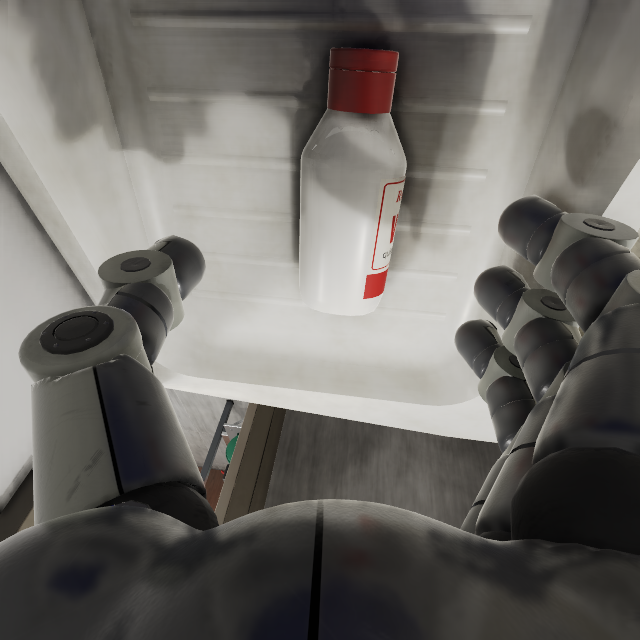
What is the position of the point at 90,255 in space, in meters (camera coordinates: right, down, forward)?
(-0.129, -0.036, 0.194)

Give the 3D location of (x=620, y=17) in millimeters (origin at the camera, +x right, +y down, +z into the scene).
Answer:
(106, -107, 122)

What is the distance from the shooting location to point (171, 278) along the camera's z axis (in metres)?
0.132

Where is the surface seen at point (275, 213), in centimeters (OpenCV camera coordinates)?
(-2.7, -6.5, 21.0)

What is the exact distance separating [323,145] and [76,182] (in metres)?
0.125

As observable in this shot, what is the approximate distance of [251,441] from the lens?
94.6cm

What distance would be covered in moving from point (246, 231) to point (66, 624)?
0.681ft

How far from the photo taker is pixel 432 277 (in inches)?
8.69

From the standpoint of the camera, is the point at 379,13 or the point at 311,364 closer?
the point at 379,13

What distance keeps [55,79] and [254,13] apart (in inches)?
3.72

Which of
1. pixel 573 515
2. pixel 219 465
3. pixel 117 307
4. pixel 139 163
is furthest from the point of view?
pixel 219 465

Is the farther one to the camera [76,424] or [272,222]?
[272,222]

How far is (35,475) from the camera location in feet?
0.233

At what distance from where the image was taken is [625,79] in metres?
0.120

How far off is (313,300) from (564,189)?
5.16 inches

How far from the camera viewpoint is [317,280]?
19.5cm

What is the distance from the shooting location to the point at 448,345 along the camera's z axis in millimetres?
247

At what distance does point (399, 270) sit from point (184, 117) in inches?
5.94

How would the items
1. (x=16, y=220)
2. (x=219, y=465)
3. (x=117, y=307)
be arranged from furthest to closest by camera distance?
(x=219, y=465)
(x=16, y=220)
(x=117, y=307)

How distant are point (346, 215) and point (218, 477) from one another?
3303mm

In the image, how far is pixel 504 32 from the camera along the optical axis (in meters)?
0.150

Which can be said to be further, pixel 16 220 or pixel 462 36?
pixel 16 220

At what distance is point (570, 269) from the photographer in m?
0.101
